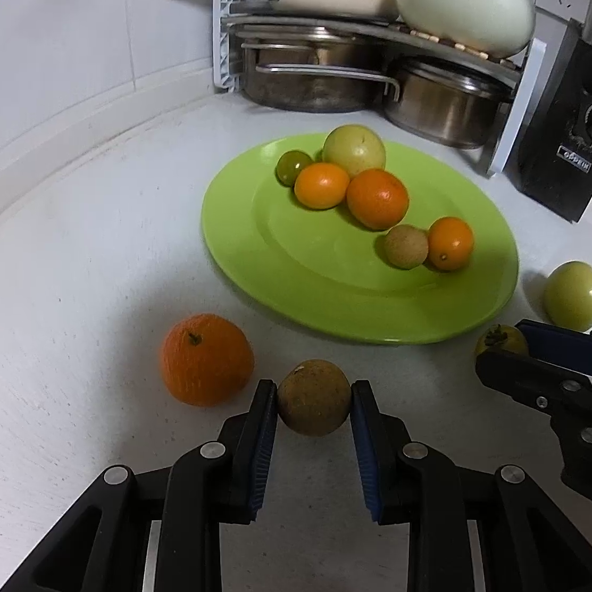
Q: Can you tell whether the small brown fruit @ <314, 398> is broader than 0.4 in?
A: yes
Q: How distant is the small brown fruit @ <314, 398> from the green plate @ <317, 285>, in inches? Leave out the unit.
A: 3
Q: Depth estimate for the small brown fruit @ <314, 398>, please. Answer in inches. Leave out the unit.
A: 4
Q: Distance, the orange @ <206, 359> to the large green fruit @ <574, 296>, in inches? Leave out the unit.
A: 8
